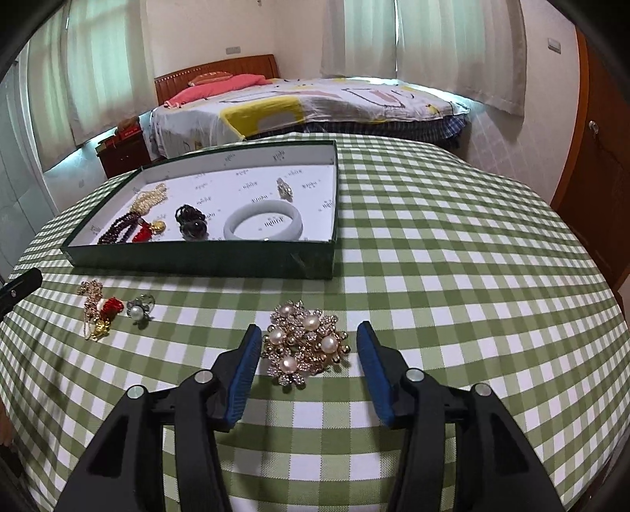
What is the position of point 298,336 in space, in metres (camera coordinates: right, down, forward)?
(-0.005, 0.035, 0.126)

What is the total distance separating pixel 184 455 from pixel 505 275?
23.8cm

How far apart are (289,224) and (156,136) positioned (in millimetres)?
2024

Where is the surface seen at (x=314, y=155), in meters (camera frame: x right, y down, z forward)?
(0.010, -0.154, 0.297)

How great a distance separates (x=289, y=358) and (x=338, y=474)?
67 mm

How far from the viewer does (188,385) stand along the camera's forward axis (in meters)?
0.066

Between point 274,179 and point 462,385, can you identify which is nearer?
point 462,385

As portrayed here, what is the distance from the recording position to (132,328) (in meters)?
0.145

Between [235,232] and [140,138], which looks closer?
[235,232]

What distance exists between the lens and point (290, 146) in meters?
0.292

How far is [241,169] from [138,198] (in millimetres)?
157

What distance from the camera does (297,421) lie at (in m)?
0.105

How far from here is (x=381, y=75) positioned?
124.7 cm

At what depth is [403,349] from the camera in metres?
0.128

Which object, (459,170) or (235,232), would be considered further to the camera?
(459,170)

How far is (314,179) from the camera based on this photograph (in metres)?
0.272

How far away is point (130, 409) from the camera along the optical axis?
0.167ft
